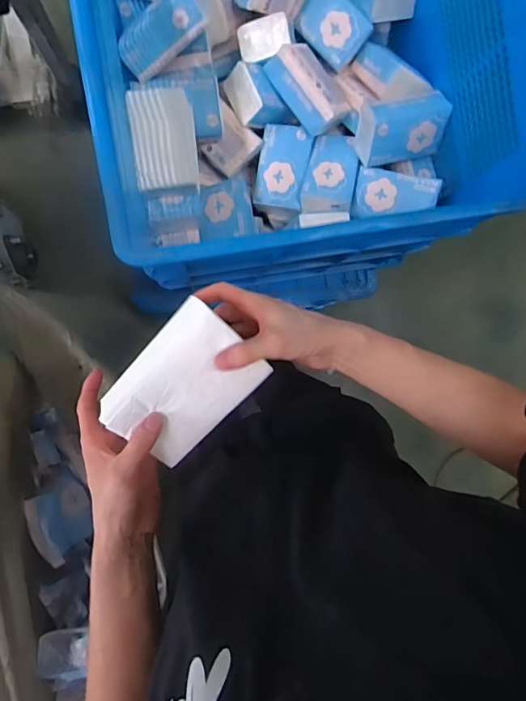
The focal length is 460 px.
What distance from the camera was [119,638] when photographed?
41.1 centimetres

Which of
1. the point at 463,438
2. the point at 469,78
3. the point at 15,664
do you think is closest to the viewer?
the point at 463,438

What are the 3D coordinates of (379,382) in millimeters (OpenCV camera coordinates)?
(116, 32, 461)

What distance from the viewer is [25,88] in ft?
4.36

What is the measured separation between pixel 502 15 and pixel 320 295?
2.008ft

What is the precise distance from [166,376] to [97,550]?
16.5cm

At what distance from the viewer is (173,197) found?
75.2 centimetres

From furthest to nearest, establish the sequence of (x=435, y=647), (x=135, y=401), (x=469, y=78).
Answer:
(x=469, y=78), (x=135, y=401), (x=435, y=647)

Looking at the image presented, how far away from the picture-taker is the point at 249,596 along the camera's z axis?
361 mm

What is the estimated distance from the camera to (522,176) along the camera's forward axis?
0.65 m

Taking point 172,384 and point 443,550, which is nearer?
point 443,550

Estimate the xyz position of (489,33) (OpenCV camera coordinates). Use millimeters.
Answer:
(321, -449, 657)

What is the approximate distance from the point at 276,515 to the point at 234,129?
67.7 centimetres

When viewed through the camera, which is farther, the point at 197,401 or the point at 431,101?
the point at 431,101

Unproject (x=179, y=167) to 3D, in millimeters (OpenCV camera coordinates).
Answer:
(-126, -276, 699)

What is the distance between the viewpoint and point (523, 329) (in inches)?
63.41

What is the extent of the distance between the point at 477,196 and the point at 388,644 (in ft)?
2.37

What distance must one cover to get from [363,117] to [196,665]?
79.7cm

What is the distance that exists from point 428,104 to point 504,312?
40.59 inches

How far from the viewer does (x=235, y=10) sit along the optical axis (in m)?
0.81

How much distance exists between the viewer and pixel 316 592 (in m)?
0.32

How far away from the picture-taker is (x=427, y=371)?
44.6 cm

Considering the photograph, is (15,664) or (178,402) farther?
(15,664)
